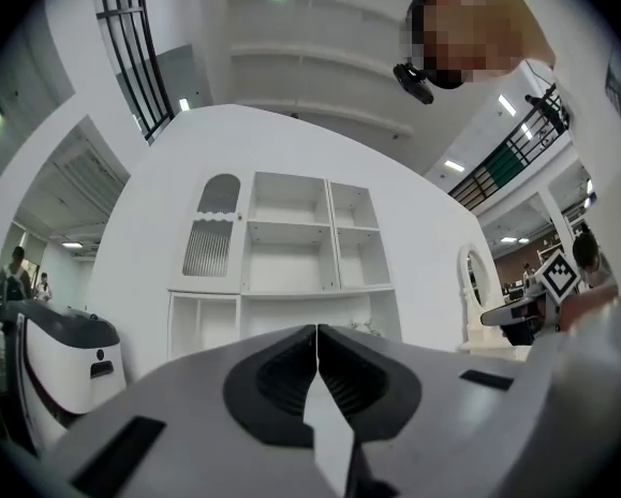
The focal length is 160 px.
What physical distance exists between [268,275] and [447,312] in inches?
53.01

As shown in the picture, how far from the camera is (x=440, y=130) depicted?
130.52 inches

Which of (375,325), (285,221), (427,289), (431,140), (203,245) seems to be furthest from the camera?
(431,140)

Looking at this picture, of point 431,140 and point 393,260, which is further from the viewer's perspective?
point 431,140

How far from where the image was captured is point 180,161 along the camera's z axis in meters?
1.125

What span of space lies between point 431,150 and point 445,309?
5.354 metres

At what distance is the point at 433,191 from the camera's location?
1.534m

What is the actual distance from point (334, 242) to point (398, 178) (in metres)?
1.253

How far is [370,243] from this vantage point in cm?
92.2

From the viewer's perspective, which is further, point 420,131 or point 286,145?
point 420,131

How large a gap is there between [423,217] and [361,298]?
100.2 cm

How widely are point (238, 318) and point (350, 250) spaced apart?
2.491ft

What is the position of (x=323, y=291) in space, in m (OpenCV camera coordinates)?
(0.053, 0.176, 0.656)

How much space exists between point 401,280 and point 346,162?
3.704 feet

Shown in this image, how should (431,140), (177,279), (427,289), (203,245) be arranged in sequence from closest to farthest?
(177,279)
(203,245)
(427,289)
(431,140)

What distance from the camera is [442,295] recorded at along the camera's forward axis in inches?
40.40

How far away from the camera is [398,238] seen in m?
1.126

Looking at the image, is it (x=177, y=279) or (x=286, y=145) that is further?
(x=286, y=145)

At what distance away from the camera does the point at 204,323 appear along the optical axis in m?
0.728

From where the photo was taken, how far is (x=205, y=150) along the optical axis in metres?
1.201

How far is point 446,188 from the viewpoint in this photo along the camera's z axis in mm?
5107

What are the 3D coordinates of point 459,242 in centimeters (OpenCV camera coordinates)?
(154.2, -7.0, 131.7)

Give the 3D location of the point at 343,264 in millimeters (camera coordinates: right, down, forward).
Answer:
(207, 97, 990)
